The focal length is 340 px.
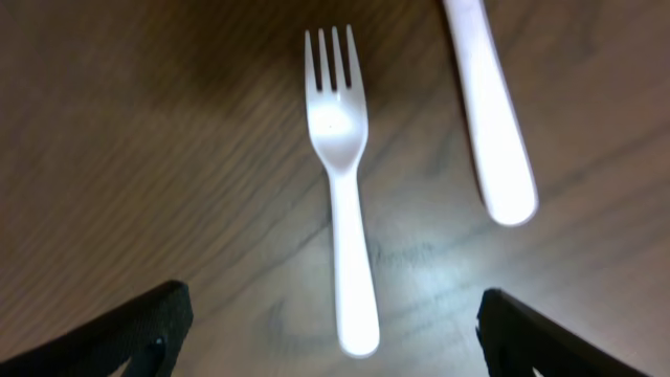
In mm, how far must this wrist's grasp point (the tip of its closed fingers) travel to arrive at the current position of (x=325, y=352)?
110

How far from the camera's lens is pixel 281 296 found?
7.01 inches

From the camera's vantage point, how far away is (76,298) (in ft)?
0.603

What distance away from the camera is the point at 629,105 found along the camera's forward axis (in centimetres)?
14.1

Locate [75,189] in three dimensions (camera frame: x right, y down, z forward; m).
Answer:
(-0.124, 0.001, 0.163)

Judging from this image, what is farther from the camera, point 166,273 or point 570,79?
point 166,273

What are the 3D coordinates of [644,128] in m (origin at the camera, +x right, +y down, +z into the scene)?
(0.133, -0.025, 0.144)

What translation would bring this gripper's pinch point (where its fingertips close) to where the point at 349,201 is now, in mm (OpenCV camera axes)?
(8, -28, 60)

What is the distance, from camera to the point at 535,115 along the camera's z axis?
0.144 m

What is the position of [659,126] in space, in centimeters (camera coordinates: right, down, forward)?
(13.9, -2.6, 14.3)

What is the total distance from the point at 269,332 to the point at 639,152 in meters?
0.197

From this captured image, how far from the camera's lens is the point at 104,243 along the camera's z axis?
0.172 meters

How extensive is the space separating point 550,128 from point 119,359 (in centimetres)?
16.8

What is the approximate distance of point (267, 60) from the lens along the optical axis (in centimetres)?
14.1

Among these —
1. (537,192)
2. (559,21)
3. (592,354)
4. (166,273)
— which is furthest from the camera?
(166,273)

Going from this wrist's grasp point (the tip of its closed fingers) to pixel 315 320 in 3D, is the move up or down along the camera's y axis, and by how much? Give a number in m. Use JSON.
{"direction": "down", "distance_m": 0.037}

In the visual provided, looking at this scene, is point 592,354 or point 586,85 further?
point 586,85

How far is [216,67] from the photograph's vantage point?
0.143 metres

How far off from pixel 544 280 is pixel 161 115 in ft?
0.654

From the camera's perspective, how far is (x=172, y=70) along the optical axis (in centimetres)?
14.4

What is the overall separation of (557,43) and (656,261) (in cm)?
11.9

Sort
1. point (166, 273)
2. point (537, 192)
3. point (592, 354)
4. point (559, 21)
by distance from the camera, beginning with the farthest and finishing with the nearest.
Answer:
point (166, 273) → point (537, 192) → point (559, 21) → point (592, 354)

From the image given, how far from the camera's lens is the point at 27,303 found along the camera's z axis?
186 mm

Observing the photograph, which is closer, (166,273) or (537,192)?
(537,192)

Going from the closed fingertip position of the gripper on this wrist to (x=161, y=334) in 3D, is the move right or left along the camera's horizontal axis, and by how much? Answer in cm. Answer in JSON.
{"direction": "left", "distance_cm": 4.1}

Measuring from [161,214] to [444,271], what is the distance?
0.142 m

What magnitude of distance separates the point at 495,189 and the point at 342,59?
8.7 cm
